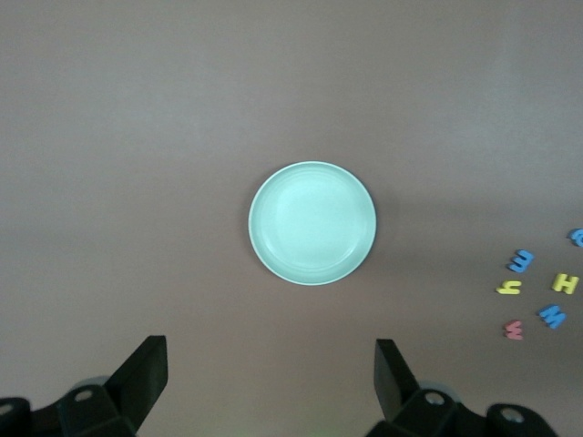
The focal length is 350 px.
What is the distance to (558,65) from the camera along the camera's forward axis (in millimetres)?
532

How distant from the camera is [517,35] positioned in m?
0.524

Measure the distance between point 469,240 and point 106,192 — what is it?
0.604 meters

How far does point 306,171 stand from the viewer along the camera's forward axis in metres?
0.556

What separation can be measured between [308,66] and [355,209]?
23.2 cm

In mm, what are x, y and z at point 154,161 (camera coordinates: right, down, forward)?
(-224, -98, 564)

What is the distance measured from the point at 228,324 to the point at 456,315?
1.306 feet

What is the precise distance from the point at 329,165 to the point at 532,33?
0.361 meters

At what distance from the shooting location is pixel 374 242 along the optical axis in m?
0.586

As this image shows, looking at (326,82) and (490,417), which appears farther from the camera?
(326,82)

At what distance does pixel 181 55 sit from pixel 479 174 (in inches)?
19.75

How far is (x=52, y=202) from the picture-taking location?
1.895ft

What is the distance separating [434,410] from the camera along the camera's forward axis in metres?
0.100

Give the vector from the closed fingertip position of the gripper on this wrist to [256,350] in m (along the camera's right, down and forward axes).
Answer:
(-0.057, 0.166, 0.461)

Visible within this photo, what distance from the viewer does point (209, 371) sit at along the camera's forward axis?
24.95 inches

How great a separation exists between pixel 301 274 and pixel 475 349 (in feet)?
1.120

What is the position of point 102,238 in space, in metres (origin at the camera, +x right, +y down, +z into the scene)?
(-0.322, 0.028, 0.589)

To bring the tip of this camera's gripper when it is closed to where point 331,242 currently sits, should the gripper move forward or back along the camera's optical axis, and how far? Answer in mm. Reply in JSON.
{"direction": "forward", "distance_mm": 417}

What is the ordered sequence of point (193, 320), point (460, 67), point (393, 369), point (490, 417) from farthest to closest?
point (193, 320) → point (460, 67) → point (393, 369) → point (490, 417)

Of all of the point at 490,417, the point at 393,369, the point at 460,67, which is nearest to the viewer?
the point at 490,417

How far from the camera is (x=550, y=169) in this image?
1.839 feet

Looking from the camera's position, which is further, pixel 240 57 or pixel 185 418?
pixel 185 418

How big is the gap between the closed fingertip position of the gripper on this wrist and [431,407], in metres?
0.081

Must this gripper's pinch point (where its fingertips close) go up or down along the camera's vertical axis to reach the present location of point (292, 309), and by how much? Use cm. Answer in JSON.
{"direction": "down", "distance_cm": 8.7}

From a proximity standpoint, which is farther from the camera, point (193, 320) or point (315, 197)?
point (193, 320)

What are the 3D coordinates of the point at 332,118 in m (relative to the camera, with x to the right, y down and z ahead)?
(0.059, -0.161, 0.549)

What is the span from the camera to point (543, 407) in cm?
64.3
